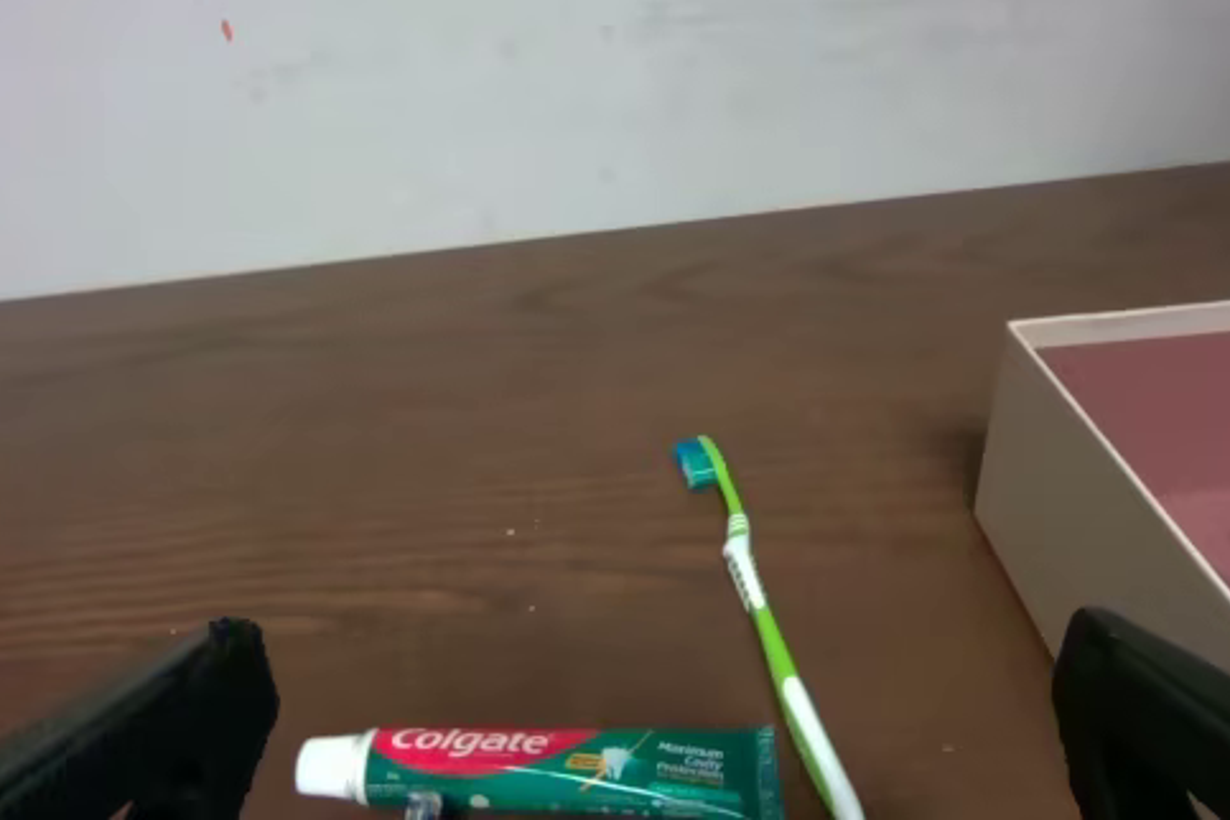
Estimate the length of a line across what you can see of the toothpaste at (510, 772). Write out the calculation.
Real size ~ 14.8 cm
Edges: (296, 772), (775, 772)
Size in pixels = 775 - 296 = 479 px
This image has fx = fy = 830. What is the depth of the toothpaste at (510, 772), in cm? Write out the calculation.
Distance = focal length * real size / size in pixels = 830 * 14.8 / 479 = 25.6 cm
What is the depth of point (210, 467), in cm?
41.6
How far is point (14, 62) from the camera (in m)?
0.526
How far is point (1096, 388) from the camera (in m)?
0.314
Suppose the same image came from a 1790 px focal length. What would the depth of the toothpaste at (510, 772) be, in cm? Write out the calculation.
Distance = focal length * real size / size in pixels = 1790 * 14.8 / 479 = 55.3 cm
